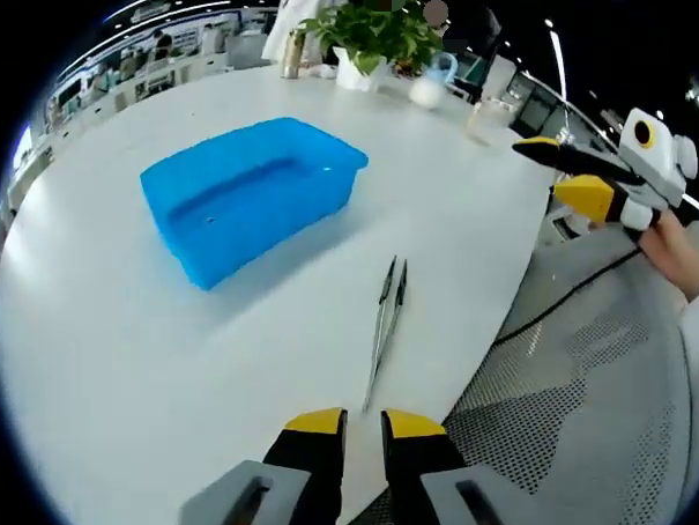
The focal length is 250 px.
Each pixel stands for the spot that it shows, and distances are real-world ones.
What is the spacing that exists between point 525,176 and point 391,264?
583mm

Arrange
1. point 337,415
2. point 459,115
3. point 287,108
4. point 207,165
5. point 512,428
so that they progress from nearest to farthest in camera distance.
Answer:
1. point 337,415
2. point 512,428
3. point 207,165
4. point 287,108
5. point 459,115

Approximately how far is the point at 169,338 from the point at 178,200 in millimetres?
125

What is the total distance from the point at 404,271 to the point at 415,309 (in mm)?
33

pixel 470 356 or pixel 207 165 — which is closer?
pixel 470 356

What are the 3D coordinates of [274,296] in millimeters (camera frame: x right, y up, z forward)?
(-53, -23, 164)

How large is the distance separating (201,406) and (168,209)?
169 mm

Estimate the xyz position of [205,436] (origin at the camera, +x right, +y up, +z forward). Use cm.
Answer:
(-8.9, -9.8, 9.7)

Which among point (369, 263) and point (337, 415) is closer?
point (337, 415)

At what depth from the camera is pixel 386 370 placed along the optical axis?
14.8cm

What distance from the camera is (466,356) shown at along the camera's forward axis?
0.164m

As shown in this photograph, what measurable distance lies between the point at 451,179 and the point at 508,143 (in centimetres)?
68.3

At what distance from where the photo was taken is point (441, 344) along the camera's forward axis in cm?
16.7

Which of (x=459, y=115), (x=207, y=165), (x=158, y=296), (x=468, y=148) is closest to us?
(x=158, y=296)

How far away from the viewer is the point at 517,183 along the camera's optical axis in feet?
1.436

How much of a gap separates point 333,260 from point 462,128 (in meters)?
0.653

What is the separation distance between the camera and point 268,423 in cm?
11.3

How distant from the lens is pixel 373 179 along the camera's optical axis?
0.913ft

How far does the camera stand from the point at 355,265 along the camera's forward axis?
0.195 meters

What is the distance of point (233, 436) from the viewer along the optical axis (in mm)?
103

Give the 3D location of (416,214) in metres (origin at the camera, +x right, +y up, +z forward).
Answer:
(0.072, 0.053, 0.254)

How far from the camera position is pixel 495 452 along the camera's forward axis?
4.16 inches
